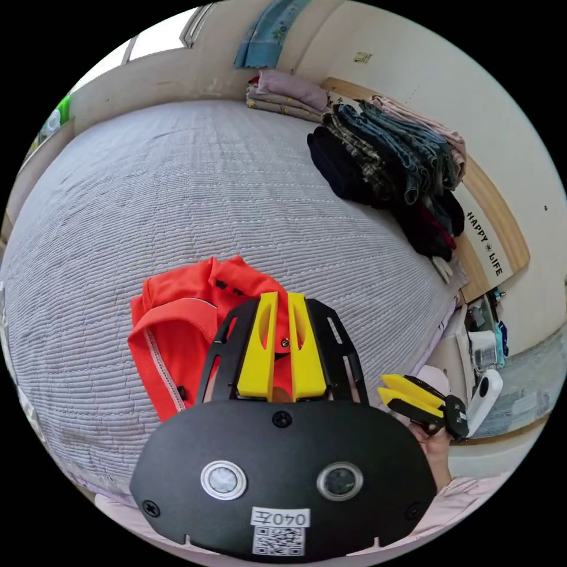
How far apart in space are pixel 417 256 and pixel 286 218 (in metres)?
0.552

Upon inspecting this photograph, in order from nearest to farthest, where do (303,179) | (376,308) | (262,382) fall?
(262,382), (376,308), (303,179)

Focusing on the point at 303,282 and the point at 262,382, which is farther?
the point at 303,282

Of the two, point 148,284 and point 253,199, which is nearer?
point 148,284

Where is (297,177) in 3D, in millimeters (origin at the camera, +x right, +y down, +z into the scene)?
(34, -348, 450)

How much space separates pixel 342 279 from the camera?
32.8cm

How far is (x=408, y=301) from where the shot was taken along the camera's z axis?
384 millimetres

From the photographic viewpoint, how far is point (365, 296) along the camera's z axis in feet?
1.079

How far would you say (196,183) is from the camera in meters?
0.310

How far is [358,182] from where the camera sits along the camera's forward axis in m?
0.444

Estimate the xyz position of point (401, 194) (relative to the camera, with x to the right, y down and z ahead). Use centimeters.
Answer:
(41.7, -34.3, 46.0)

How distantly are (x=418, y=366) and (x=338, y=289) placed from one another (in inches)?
12.48

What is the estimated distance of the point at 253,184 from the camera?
0.370 metres

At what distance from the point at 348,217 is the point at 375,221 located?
0.447 feet

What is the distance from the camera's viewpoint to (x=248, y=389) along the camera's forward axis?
0.060m

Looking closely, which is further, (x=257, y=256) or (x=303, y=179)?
(x=303, y=179)

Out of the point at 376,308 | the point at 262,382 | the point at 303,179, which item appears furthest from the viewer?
the point at 303,179

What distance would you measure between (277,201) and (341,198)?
0.242 meters

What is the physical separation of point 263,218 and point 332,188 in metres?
0.322

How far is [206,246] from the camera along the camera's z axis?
10.16 inches

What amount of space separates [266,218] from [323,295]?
7.86 inches

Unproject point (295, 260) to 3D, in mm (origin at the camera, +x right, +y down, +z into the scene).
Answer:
(16, -53, 306)

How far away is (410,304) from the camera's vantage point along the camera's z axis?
38.5cm
